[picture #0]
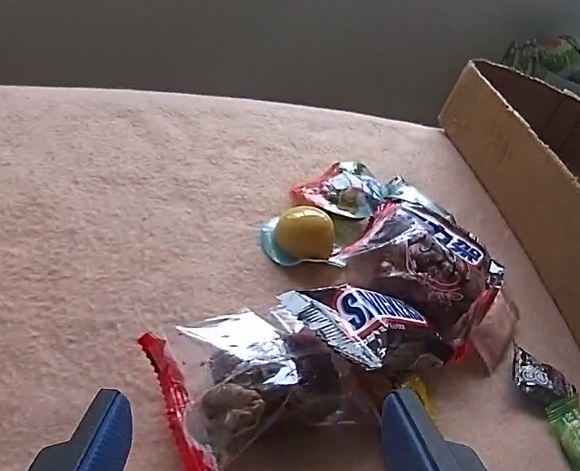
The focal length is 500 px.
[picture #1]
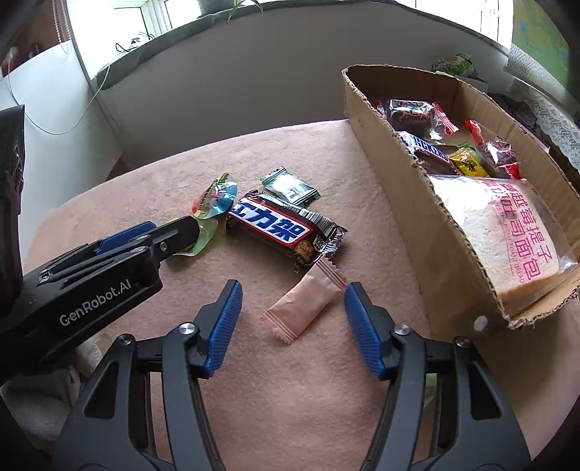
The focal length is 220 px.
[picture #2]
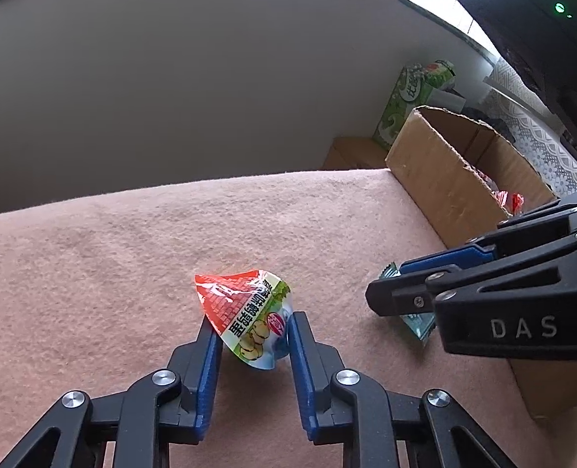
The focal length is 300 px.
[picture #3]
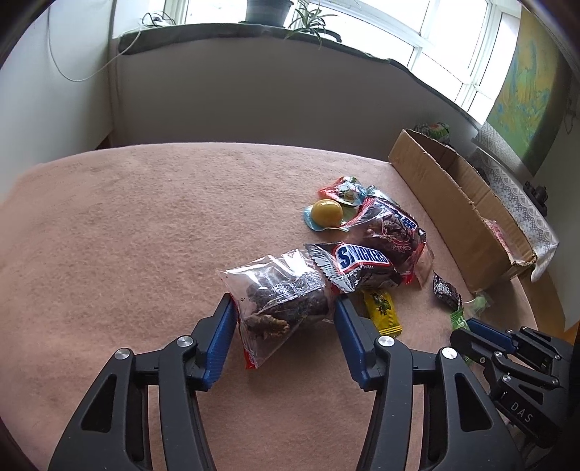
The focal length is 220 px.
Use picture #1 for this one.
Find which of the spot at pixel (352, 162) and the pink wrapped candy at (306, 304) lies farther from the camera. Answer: From the camera's viewpoint, the farther of the spot at pixel (352, 162) and the pink wrapped candy at (306, 304) is the spot at pixel (352, 162).
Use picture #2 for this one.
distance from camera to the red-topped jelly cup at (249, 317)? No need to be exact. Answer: Relative to the camera, the red-topped jelly cup at (249, 317) sits at a depth of 10 cm.
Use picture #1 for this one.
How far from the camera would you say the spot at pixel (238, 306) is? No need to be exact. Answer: The distance between the camera and the spot at pixel (238, 306) comes out to 11 cm.
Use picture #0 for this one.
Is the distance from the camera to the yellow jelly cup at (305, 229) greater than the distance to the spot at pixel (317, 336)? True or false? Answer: True
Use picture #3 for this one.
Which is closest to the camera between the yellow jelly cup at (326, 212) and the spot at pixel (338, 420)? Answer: Measured from the camera, the closer of the yellow jelly cup at (326, 212) and the spot at pixel (338, 420) is the spot at pixel (338, 420).
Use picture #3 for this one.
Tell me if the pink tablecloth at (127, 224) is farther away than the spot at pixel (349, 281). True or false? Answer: True
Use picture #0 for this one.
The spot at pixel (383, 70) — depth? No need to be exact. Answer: The distance between the lens and the spot at pixel (383, 70) is 84 cm.
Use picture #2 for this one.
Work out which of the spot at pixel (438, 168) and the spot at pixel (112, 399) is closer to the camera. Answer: In the comparison between the spot at pixel (438, 168) and the spot at pixel (112, 399), the closer to the camera is the spot at pixel (112, 399).
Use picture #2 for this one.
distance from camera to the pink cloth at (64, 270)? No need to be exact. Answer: The pink cloth at (64, 270) is at a depth of 12 cm.
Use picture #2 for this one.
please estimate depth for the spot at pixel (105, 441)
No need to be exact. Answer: From where the picture was taken, the spot at pixel (105, 441) is about 6 cm away.
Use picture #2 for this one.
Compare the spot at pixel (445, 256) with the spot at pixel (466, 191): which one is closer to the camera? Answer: Checking the spot at pixel (445, 256) against the spot at pixel (466, 191), the one with less depth is the spot at pixel (445, 256).
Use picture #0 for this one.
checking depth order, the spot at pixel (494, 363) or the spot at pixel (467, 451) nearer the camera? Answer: From the camera's viewpoint, the closer of the spot at pixel (494, 363) and the spot at pixel (467, 451) is the spot at pixel (467, 451).
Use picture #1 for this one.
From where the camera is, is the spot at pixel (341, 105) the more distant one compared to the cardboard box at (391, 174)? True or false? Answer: True
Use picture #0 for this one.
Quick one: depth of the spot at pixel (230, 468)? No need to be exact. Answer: Seen from the camera, the spot at pixel (230, 468) lies at a depth of 15 cm.
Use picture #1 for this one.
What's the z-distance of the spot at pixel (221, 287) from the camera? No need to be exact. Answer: The camera sees the spot at pixel (221, 287) at a depth of 13 cm.
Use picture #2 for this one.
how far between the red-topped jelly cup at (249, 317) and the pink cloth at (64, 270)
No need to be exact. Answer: A straight line from the red-topped jelly cup at (249, 317) to the pink cloth at (64, 270) would be 10 cm long.
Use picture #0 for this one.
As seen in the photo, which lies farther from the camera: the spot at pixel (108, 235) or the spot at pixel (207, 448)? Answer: From the camera's viewpoint, the farther of the spot at pixel (108, 235) and the spot at pixel (207, 448) is the spot at pixel (108, 235).
